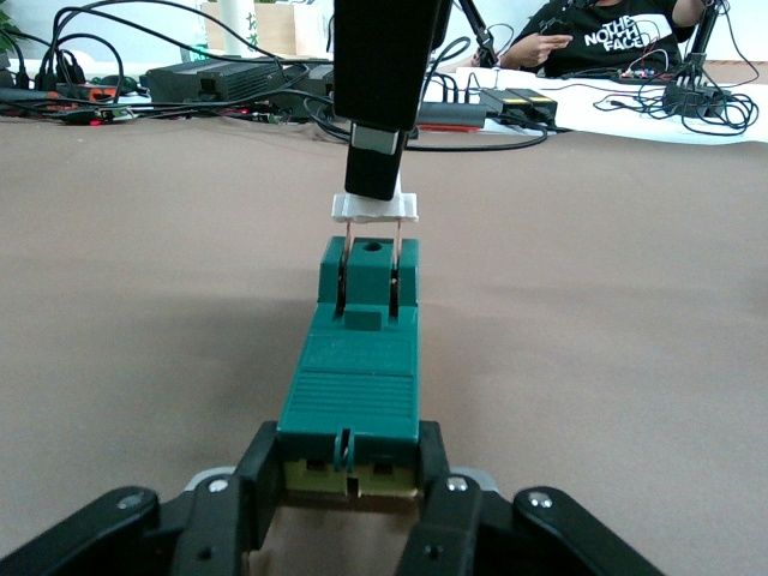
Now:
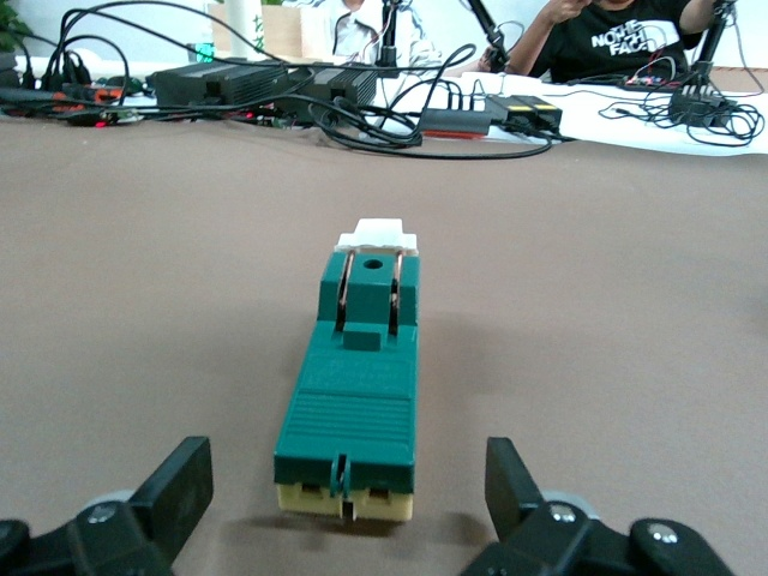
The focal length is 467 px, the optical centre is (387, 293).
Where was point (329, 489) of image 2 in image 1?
[333, 464]
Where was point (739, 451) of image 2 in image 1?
[741, 425]
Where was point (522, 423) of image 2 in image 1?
[524, 401]
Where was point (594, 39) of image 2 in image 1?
[587, 37]
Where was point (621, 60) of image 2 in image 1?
[614, 56]
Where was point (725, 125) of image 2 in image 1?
[719, 115]
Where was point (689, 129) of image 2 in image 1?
[684, 119]
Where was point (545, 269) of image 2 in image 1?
[544, 254]
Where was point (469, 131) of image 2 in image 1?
[465, 124]
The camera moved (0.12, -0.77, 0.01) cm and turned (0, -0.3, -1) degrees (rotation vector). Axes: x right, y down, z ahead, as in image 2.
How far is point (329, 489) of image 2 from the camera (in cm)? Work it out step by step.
Match in image 1: (333, 464)
Lens distortion: small
With the camera's turn undone = (333, 464) rotated by (0, 0.3, 1) degrees = (333, 463)
Shift in y = 463 - 489 = -26 px
Pixels from centre = 463 - 293 = 170 px
Depth = (focal length * move down - pixels from centre * move ahead) / shift = (467 * (-0.77) - 170 * 0.01) / (-26) = (-359.59 - 1.7) / (-26) = -361.29 / (-26) = 13.9 cm
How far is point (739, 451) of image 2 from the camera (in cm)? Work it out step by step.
Match in image 1: (741, 425)
Lens distortion: small
With the camera's turn undone = (741, 425) rotated by (0, 0.3, 1) degrees = (742, 432)
Shift in y = 432 - 451 = -19 px
Pixels from centre = 432 - 293 = 139 px
Depth = (focal length * move down - pixels from centre * move ahead) / shift = (467 * (-0.77) - 139 * 0.01) / (-19) = (-359.59 - 1.39) / (-19) = -360.98 / (-19) = 19.0 cm
